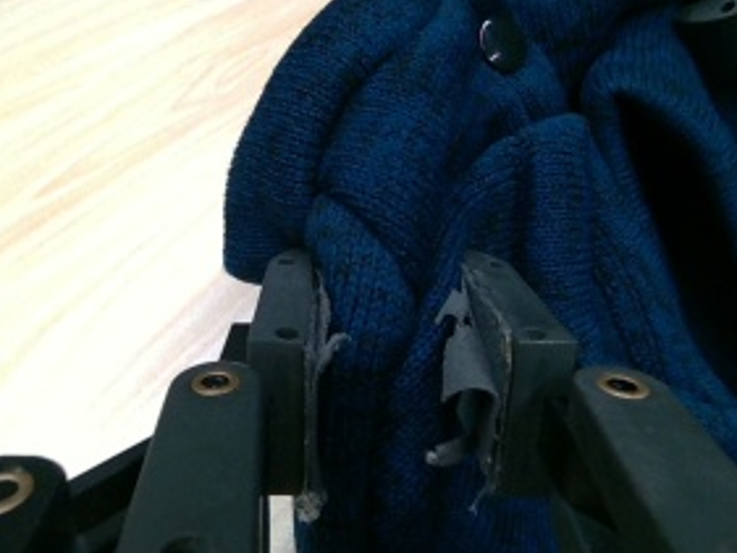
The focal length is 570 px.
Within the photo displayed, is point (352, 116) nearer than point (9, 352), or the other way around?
point (352, 116)

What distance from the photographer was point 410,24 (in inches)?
3.80

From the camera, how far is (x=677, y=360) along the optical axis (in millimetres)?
108

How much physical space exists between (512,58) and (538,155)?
2.3 cm

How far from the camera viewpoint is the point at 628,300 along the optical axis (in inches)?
4.14

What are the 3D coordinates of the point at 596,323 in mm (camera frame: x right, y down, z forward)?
(40, 8, 103)

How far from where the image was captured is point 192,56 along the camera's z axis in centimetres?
29.2

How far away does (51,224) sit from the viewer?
8.66 inches

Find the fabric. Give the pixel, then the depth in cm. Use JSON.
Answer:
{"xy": [620, 190], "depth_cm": 10.9}

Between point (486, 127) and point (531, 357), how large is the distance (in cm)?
4.6

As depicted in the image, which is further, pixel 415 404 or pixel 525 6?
pixel 525 6

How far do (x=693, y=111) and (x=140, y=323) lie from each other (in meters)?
0.171

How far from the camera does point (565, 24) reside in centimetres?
13.5

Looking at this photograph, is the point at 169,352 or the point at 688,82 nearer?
the point at 688,82

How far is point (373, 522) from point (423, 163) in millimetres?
58

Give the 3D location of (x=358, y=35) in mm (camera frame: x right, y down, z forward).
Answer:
(-2, -40, 93)

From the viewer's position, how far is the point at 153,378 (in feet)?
0.600

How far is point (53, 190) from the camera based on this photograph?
0.758 feet
